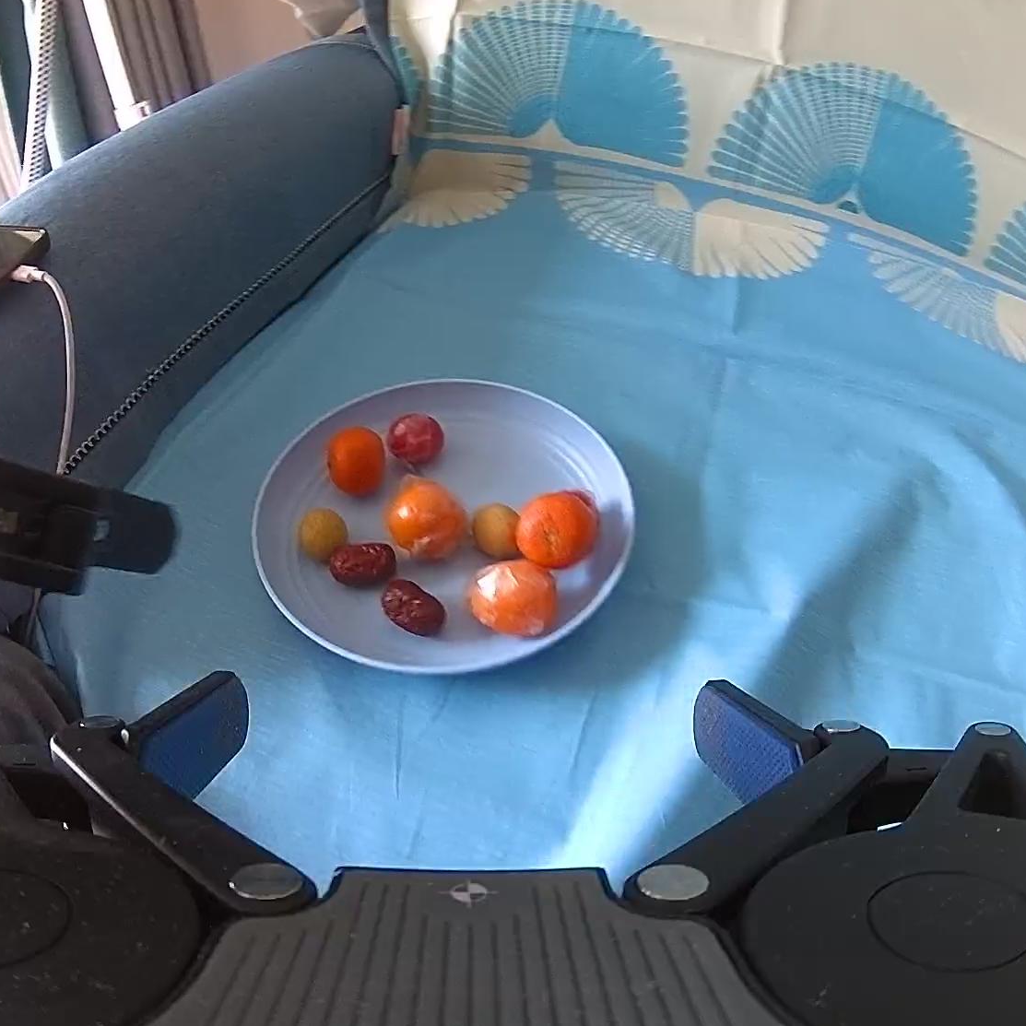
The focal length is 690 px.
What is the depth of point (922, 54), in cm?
41.0
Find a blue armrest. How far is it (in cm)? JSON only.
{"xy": [188, 229], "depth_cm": 41.1}
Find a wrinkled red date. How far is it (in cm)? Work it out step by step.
Position in the image: (408, 603)
Endpoints: (384, 590), (440, 627)
Apparent size = sqrt((440 - 384)**2 + (627 - 590)**2) = 67 px
Actual size ~ 3.1 cm
Distance = focal length * actual size / apparent size = 690 * 3.1 / 67 = 31.9 cm
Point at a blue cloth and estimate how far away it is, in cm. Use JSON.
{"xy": [900, 528], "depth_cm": 34.3}
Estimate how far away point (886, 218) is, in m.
0.522
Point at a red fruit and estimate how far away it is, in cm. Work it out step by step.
Position in the image: (413, 437)
Endpoints: (387, 439), (443, 439)
Apparent size = 443 - 387 = 56 px
Actual size ~ 3.1 cm
Distance = focal length * actual size / apparent size = 690 * 3.1 / 56 = 38.2 cm
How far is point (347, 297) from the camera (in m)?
0.502
